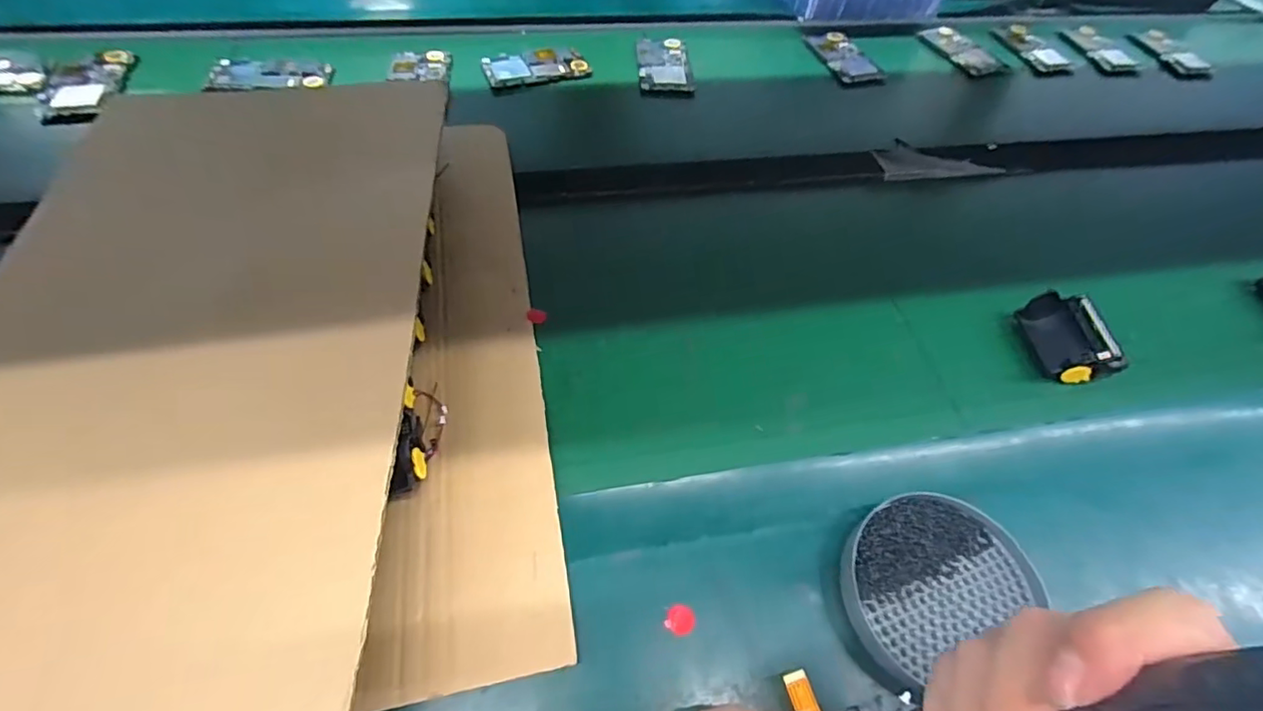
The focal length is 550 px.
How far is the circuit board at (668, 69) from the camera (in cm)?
69.0
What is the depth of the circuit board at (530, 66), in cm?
66.6
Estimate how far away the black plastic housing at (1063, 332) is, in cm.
45.4
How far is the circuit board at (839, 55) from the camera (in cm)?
74.1
